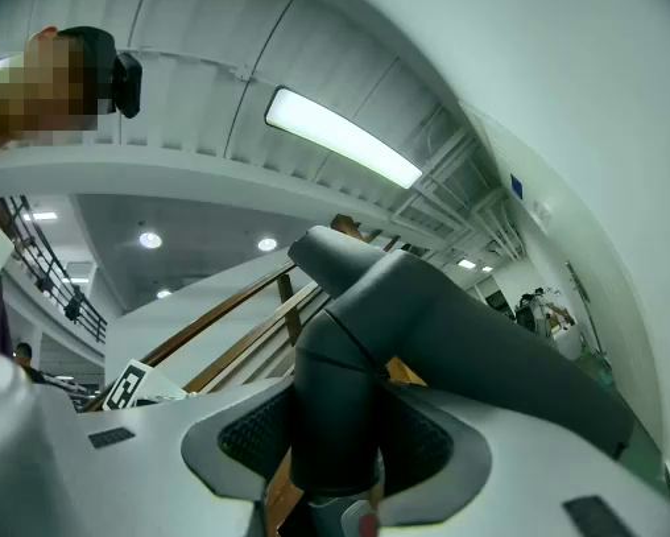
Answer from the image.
Any idea how far the point at (207, 283) is from the point at (178, 248) (meters)? Just the number. 0.52
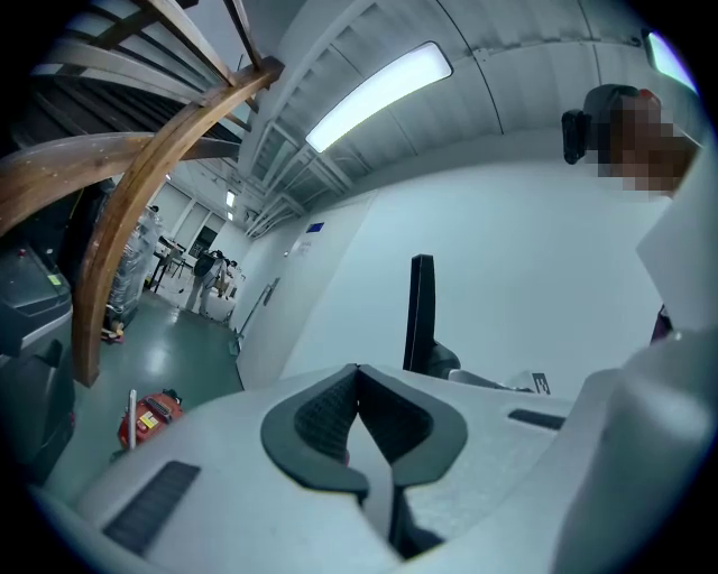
Any idea how far the nozzle at (421, 314) is from the point at (442, 207) (meters)? Just the number. 0.82
